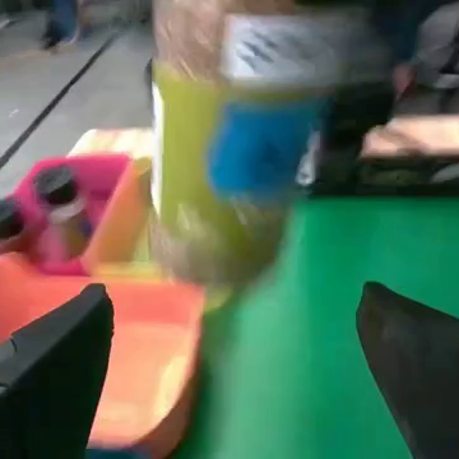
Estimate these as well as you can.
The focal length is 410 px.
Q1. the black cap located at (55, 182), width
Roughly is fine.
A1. 4 cm

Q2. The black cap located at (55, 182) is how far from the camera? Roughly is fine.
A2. 40 cm

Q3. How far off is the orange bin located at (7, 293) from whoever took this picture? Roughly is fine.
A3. 37 cm

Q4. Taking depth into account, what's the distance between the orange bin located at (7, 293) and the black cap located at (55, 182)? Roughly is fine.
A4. 11 cm

